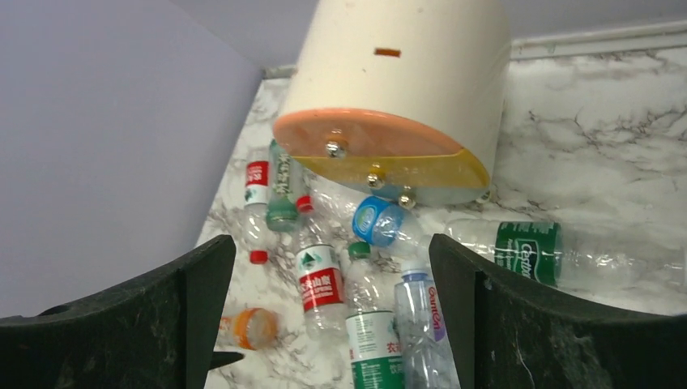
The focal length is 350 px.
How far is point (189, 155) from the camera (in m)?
0.82
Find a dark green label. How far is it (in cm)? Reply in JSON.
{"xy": [528, 239], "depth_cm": 35.0}
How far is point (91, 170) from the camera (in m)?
0.69
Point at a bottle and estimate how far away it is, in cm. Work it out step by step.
Position in the image: (373, 338)
Opposite edges: (346, 319), (392, 313)
Span in pixels = √((392 − 346)² + (319 − 313)²) = 46 px
Actual span ≈ 5.9 cm
Distance = focal length × actual span / span in pixels = 350 × 5.9 / 46 = 44.9 cm
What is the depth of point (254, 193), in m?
0.65
